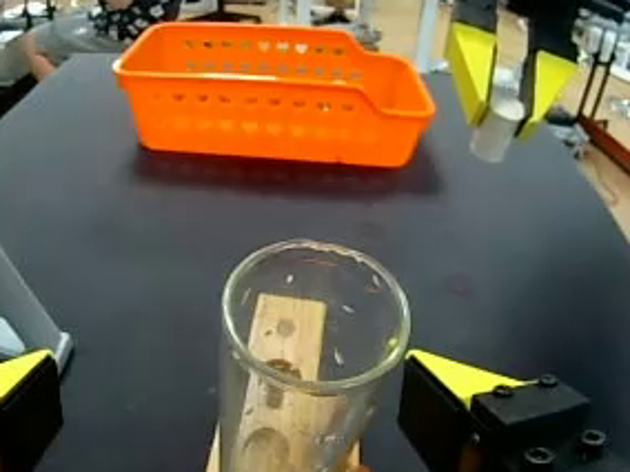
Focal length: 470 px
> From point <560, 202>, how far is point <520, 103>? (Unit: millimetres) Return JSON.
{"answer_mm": 306}
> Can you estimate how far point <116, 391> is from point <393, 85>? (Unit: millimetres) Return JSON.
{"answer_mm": 423}
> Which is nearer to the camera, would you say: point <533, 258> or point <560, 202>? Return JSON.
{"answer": "point <533, 258>"}
